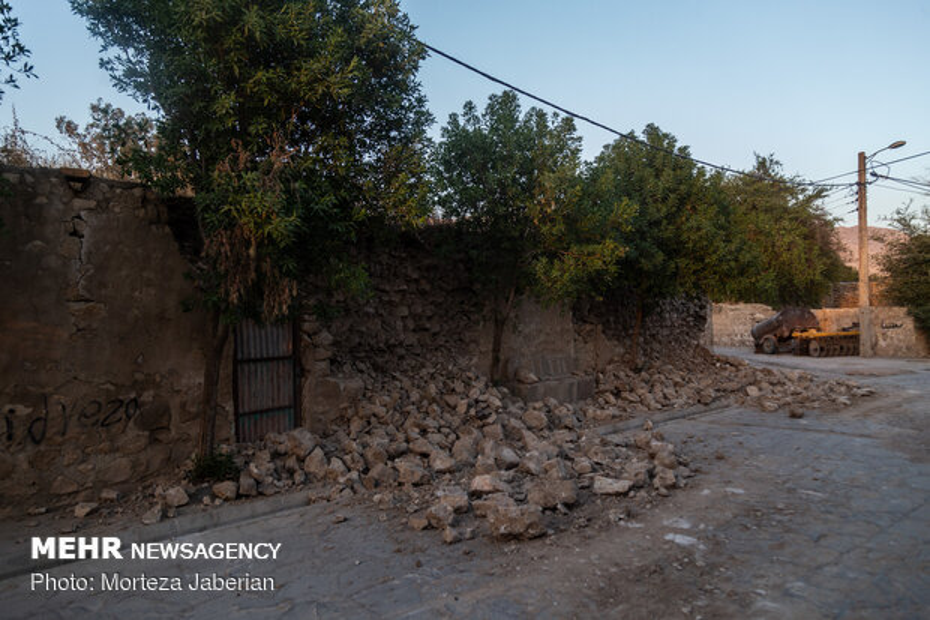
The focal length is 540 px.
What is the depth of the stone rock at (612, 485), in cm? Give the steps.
Edge pixels: (592, 484), (631, 489)
Real size ≈ 36.6 cm
Size in pixels = sqrt((631 - 592)^2 + (489 - 484)^2) = 39 px
Distance from the camera = focal length * real size / size in pixels = 540 * 36.6 / 39 = 506.8 cm
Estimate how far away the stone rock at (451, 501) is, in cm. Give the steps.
Edge pixels: (437, 500), (469, 500)
Real size ≈ 27.3 cm
Size in pixels = 469 - 437 = 32 px
Distance from the camera = focal length * real size / size in pixels = 540 * 27.3 / 32 = 460.7 cm
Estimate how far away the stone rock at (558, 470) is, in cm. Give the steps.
Edge pixels: (542, 468), (570, 468)
Real size ≈ 26.3 cm
Size in pixels = 570 - 542 = 28 px
Distance from the camera = focal length * real size / size in pixels = 540 * 26.3 / 28 = 507.2 cm
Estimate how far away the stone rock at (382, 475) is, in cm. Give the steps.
Edge pixels: (365, 476), (396, 476)
Real size ≈ 31.4 cm
Size in pixels = 396 - 365 = 31 px
Distance from the camera = focal length * real size / size in pixels = 540 * 31.4 / 31 = 547.0 cm
